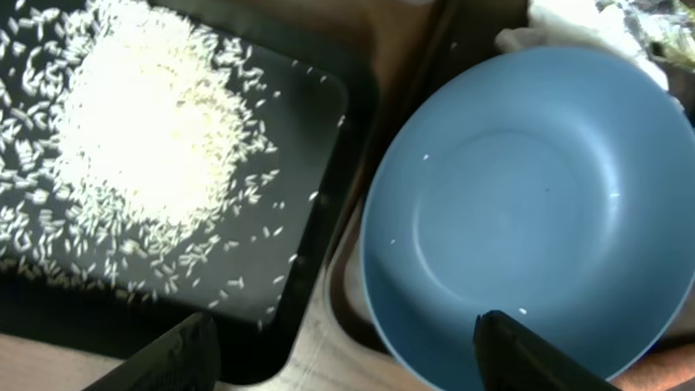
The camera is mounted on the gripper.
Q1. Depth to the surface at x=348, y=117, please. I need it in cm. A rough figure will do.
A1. Close to 24 centimeters.

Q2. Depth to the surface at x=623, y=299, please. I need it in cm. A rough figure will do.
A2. Close to 26 centimeters.

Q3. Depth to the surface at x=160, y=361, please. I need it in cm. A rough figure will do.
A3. Close to 7 centimeters.

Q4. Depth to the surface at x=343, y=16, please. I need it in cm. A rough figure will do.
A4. Close to 23 centimeters.

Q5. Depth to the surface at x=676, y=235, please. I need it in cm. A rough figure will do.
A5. Close to 25 centimeters.

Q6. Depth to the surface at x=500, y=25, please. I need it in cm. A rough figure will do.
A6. Close to 24 centimeters.

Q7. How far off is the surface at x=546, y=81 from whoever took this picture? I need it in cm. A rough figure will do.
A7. 23 centimeters.

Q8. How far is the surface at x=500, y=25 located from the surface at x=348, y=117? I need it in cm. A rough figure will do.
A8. approx 11 centimeters

